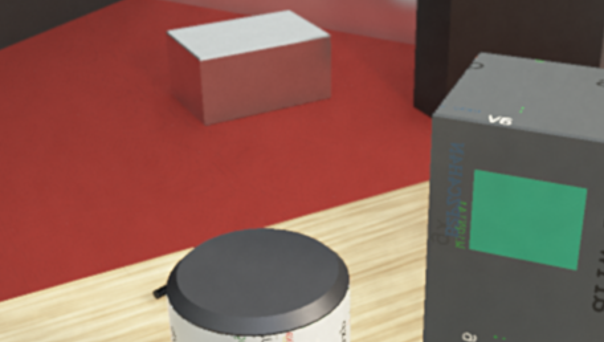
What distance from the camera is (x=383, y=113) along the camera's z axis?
2882 millimetres

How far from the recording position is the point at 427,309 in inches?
13.68

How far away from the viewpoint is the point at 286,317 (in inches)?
12.59

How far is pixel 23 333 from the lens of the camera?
0.518m

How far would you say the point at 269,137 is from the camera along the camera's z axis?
108.24 inches

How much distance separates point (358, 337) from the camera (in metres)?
0.505

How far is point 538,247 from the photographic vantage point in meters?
0.317

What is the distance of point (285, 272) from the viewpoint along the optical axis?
342 millimetres

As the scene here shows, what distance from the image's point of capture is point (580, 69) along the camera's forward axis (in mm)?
344
